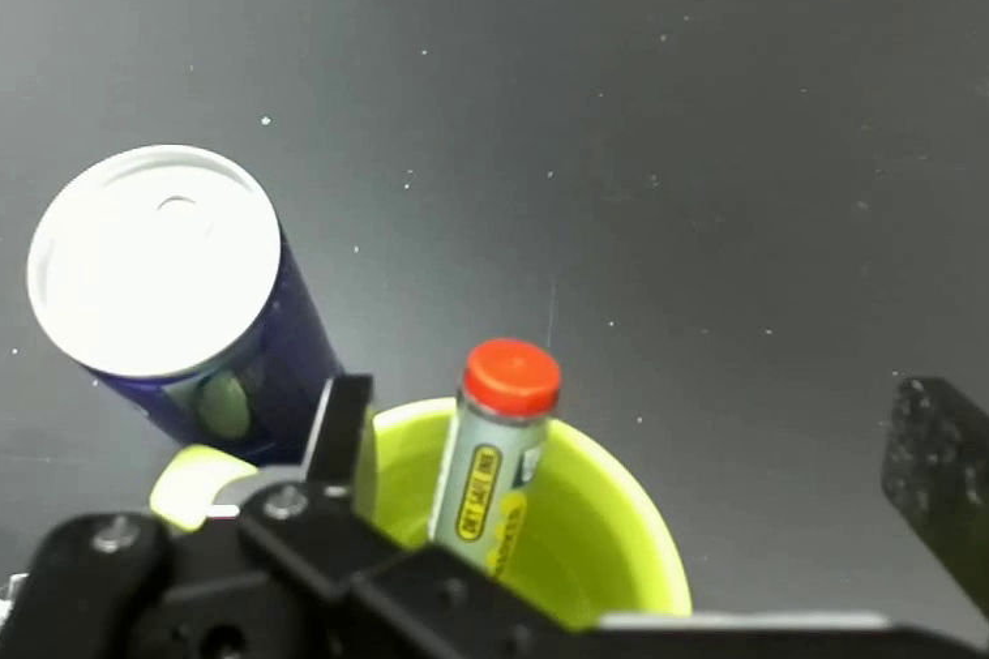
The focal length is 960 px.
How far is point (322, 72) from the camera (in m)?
0.334
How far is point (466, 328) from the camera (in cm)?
29.6
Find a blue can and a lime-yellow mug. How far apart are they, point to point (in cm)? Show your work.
Blue can: at (172, 303), depth ~ 19.0 cm
Lime-yellow mug: at (595, 560), depth ~ 19.5 cm
Difference across the image ~ 10.0 cm
Depth difference = 19.5 - 19.0 = 0.5 cm
Distance = sqrt(difference across the image**2 + depth difference**2) = sqrt(10.0**2 + 0.5**2) = 10.0 cm
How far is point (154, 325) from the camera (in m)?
0.188
